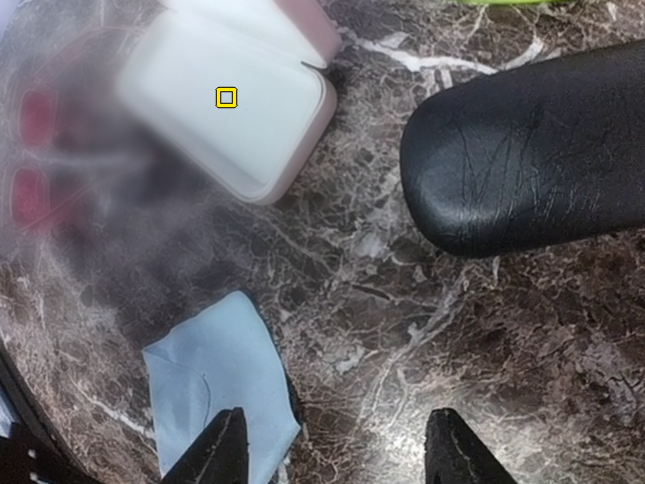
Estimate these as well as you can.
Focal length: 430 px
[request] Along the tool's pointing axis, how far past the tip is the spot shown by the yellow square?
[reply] 17.1 cm
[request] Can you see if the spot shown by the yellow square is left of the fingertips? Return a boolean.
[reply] true
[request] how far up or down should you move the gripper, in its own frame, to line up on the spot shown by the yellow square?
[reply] up: 4.5 cm
